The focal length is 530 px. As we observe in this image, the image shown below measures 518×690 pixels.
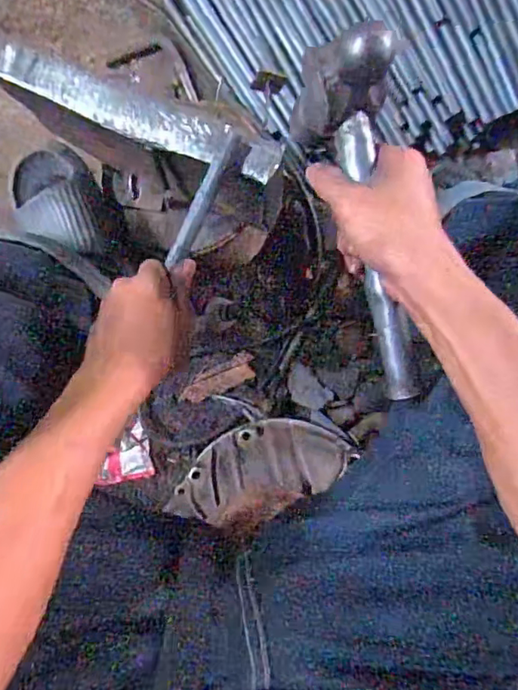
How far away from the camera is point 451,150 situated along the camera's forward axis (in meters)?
0.791

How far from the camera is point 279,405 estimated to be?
0.830 metres

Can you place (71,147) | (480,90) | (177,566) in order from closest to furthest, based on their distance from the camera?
(177,566)
(71,147)
(480,90)

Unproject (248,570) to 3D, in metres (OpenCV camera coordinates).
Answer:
(-0.007, 0.152, 0.358)

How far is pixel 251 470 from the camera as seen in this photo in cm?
72.7

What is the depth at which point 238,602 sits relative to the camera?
337 mm

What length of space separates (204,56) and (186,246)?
0.507m

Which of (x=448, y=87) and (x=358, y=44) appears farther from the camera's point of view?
(x=448, y=87)

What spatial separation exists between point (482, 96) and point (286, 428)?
1.815 ft

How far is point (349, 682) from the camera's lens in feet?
0.969

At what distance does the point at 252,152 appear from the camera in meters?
0.466

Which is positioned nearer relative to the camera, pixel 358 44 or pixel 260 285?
pixel 358 44

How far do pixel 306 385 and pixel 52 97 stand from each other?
524mm

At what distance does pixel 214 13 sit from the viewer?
813mm

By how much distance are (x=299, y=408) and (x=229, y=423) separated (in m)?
0.111

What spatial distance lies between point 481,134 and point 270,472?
57.4 cm

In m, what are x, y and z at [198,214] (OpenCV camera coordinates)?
(-0.051, -0.111, 0.455)

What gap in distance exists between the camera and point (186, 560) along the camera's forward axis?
14.13 inches

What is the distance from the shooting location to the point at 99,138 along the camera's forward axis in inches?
24.98

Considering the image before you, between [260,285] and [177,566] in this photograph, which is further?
[260,285]

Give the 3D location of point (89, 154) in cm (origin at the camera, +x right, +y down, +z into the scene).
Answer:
(-20.3, -22.8, 63.6)

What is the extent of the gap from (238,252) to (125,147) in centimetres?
24.1

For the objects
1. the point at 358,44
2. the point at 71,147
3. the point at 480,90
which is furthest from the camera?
the point at 480,90
